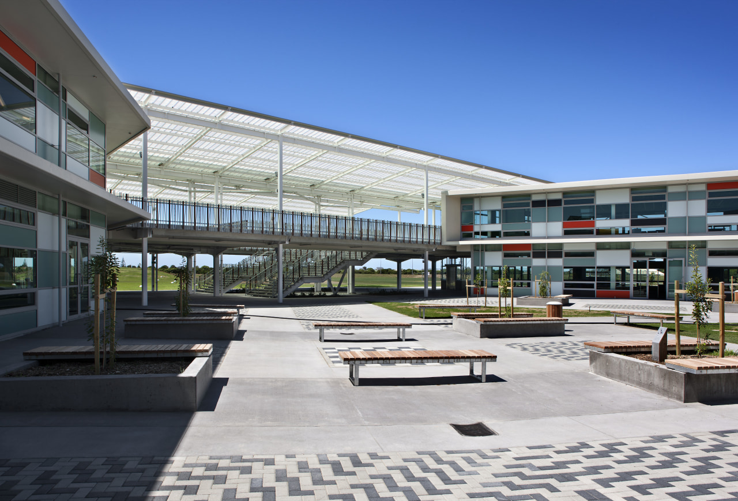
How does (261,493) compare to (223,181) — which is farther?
(223,181)

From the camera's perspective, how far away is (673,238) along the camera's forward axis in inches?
1147

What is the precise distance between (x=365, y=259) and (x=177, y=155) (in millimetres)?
13887

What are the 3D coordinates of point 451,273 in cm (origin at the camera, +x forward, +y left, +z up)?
(4250, -754, -212)

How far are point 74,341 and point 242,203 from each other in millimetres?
33528

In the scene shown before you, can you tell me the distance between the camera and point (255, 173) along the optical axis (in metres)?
32.6

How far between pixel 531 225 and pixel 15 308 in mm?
29870

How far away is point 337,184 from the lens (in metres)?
36.8

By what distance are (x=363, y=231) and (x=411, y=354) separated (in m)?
21.6

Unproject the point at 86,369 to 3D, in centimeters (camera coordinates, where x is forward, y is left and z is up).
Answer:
(696, 425, -178)

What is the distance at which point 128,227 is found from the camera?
2244cm

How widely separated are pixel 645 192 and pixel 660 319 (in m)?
17.0

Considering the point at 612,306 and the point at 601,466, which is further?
the point at 612,306

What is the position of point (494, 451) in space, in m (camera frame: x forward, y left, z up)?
(5.16, -1.40, -2.24)

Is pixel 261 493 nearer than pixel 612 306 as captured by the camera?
Yes

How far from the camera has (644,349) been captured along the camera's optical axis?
361 inches

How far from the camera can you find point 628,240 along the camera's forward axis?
30.1 meters

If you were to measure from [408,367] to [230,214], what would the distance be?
58.6 ft

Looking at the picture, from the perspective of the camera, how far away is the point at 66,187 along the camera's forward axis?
472 inches

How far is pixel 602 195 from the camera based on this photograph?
3105 centimetres

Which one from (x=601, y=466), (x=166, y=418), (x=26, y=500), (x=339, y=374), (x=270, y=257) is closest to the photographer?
(x=26, y=500)

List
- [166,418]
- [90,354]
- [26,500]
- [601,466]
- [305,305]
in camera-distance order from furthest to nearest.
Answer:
[305,305], [90,354], [166,418], [601,466], [26,500]

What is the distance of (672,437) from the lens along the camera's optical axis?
5.66 m
